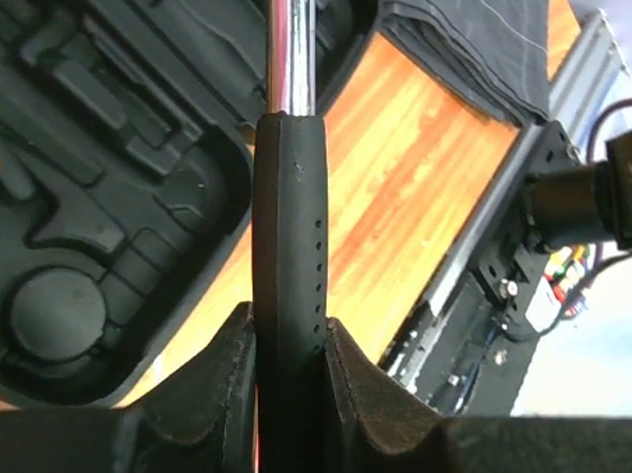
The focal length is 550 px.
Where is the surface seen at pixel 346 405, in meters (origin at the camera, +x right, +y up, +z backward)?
(0.005, -0.026, -0.084)

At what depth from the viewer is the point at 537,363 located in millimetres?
444

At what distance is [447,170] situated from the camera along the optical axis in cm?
39.9

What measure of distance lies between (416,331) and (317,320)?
25.4cm

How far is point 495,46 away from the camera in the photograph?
428 millimetres

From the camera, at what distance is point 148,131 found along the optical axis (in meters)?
0.234

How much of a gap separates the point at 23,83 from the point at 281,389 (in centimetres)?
17.3

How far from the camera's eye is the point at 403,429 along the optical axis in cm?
7.1

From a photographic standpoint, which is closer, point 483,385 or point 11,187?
point 11,187

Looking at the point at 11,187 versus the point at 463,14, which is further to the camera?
the point at 463,14

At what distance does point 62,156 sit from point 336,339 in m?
0.155

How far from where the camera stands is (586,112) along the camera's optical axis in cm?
56.6

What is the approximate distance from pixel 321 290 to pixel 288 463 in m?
0.037

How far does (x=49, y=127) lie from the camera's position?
213 millimetres

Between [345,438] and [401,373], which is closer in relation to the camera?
[345,438]

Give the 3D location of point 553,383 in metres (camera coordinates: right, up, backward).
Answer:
(0.198, -0.123, -0.456)

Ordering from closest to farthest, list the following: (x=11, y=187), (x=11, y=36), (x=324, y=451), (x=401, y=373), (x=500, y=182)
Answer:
(x=324, y=451)
(x=11, y=187)
(x=11, y=36)
(x=401, y=373)
(x=500, y=182)

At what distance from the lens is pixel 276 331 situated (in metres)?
0.110

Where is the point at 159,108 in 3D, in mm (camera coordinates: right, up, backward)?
(-67, 55, -233)

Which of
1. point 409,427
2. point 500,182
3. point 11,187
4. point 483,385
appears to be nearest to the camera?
point 409,427

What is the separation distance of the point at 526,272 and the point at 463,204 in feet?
0.262

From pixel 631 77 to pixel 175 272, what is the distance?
2.094 feet

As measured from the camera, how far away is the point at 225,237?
23.9 centimetres
